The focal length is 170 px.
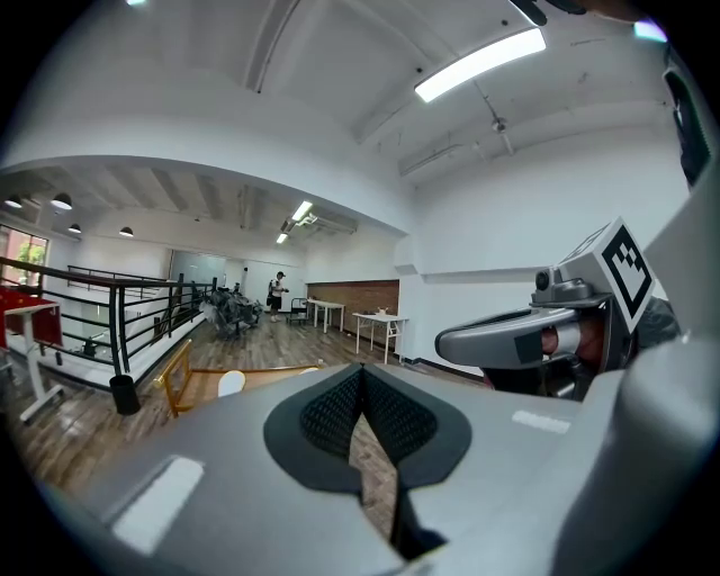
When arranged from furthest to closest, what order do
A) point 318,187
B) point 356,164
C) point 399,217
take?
point 399,217 → point 356,164 → point 318,187

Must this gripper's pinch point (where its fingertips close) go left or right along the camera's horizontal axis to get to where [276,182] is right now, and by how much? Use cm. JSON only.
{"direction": "left", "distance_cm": 87.3}

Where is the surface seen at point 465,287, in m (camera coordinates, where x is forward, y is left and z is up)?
(2.174, -1.441, -0.067)

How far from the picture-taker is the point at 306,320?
5.57 metres

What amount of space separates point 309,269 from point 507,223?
627.6cm

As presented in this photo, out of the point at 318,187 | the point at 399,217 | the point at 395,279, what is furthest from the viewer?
the point at 395,279

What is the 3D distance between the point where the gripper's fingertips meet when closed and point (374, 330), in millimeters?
3623

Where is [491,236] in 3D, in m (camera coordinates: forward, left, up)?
(1.816, -1.629, 0.584)

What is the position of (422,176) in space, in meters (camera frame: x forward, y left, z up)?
(2.514, -1.013, 1.811)

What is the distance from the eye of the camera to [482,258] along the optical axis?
1.90 meters

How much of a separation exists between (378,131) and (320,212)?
105.71 inches

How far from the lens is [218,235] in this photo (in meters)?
4.77

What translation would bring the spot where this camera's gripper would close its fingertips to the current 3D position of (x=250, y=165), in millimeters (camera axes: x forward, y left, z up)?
(1173, 1105, 1197)

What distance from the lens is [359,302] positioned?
412.9 centimetres

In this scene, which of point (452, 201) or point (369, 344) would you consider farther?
point (369, 344)

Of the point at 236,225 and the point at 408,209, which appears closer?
the point at 408,209

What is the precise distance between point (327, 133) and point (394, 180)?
122.9 centimetres

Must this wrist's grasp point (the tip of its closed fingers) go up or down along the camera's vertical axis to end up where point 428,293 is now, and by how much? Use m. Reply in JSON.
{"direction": "down", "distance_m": 0.114}

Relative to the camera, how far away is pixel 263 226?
5638 millimetres

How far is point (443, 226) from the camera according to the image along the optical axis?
7.725 ft

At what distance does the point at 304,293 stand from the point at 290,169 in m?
5.21

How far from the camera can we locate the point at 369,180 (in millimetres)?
2168

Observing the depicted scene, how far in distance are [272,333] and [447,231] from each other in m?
4.11

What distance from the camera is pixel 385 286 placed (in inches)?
137.42

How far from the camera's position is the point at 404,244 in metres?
2.72

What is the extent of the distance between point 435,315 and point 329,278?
363.1 centimetres

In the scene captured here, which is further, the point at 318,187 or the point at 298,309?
the point at 298,309
